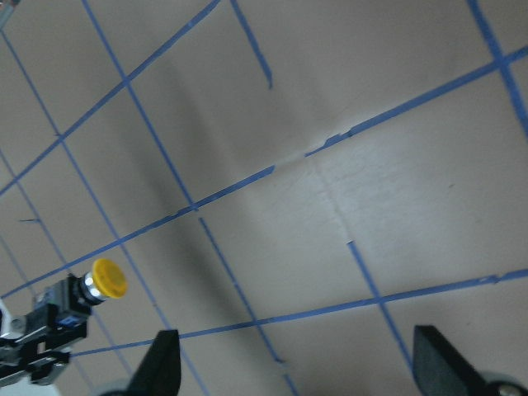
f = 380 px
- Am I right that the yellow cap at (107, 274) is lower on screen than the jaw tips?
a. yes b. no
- b.
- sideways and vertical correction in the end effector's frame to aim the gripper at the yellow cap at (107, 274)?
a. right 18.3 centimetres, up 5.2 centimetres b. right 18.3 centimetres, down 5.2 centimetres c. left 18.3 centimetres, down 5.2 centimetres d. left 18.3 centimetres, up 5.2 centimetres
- c.
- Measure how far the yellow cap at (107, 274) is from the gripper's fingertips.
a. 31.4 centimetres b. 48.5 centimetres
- a.
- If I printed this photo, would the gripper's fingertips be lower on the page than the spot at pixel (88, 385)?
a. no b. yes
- a.
